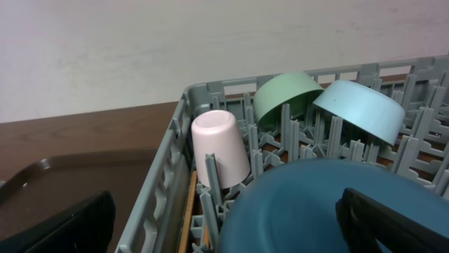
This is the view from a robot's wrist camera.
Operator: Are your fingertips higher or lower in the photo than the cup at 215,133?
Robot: Lower
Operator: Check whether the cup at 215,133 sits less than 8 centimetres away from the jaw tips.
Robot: No
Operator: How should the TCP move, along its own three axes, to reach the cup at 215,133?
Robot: 0.9 centimetres left, 4.7 centimetres down, 16.6 centimetres forward
